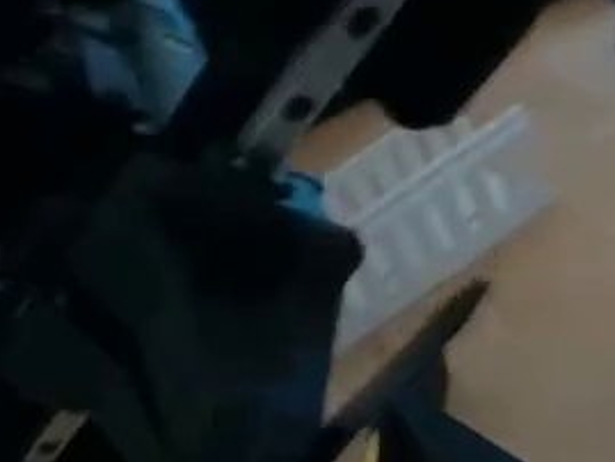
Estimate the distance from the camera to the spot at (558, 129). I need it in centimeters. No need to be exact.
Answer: 37cm.
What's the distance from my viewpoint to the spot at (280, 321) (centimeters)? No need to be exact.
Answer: 15cm.
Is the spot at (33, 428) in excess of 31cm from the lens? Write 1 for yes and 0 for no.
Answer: 0
